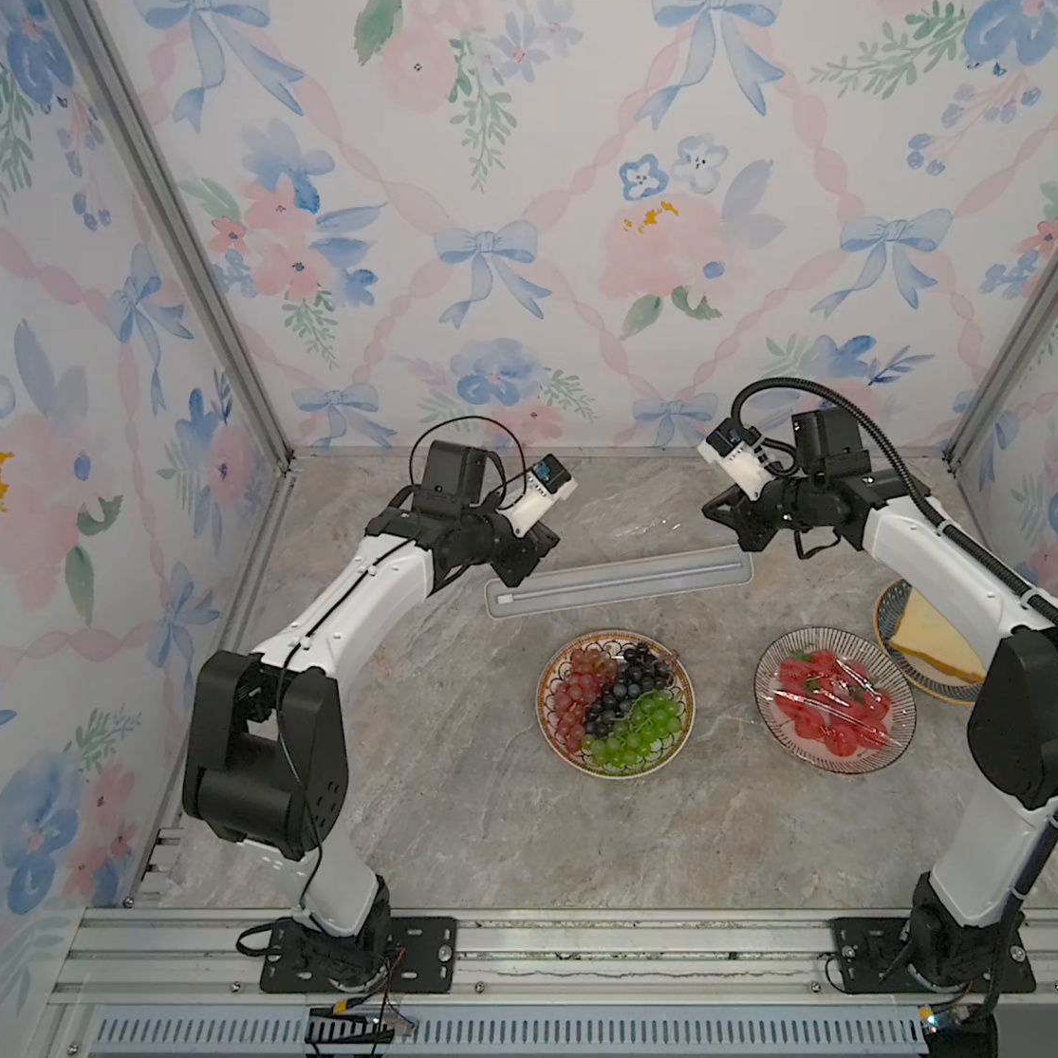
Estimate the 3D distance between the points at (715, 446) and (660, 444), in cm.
45.7
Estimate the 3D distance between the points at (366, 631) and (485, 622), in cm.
48.2
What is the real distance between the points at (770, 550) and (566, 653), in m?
0.377
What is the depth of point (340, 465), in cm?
122.0
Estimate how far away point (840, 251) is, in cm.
99.0
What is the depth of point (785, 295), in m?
1.045
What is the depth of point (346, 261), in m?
0.999
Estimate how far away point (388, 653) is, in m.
0.993
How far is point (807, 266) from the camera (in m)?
1.009
